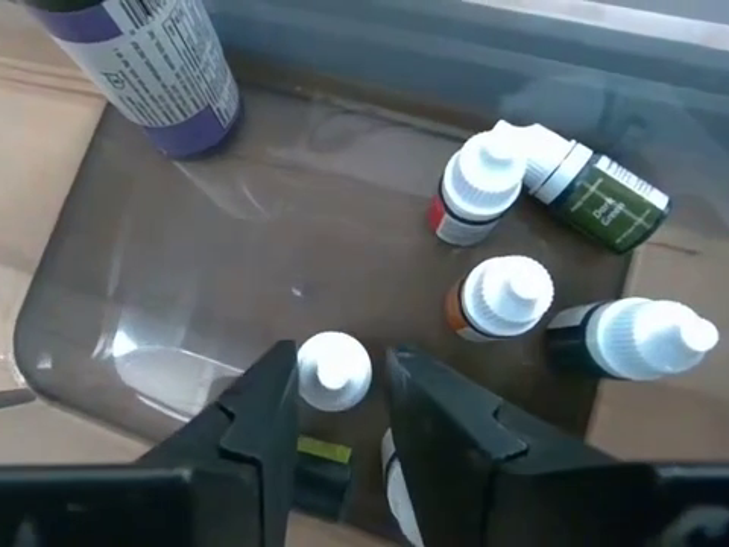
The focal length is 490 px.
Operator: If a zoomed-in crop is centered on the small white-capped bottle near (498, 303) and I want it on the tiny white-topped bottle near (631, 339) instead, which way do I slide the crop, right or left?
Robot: Right.
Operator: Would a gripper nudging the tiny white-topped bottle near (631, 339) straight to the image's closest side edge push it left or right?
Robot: Right.
